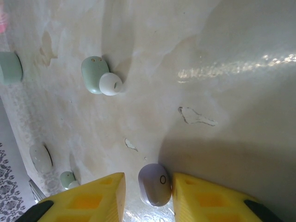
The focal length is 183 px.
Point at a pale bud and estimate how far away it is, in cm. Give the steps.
Pixel: (40, 158)
Edge pixels: (36, 145), (46, 173)
Apparent size = √((46 − 36)² + (173 − 145)²) = 30 px
True size ≈ 4.7 cm
Distance from the camera = focal length × true size / apparent size = 183 × 4.7 / 30 = 28.7 cm
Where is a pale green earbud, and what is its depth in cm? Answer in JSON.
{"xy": [95, 74], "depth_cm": 9.8}
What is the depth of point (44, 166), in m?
0.276
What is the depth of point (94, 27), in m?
0.107
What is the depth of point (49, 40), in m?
0.160
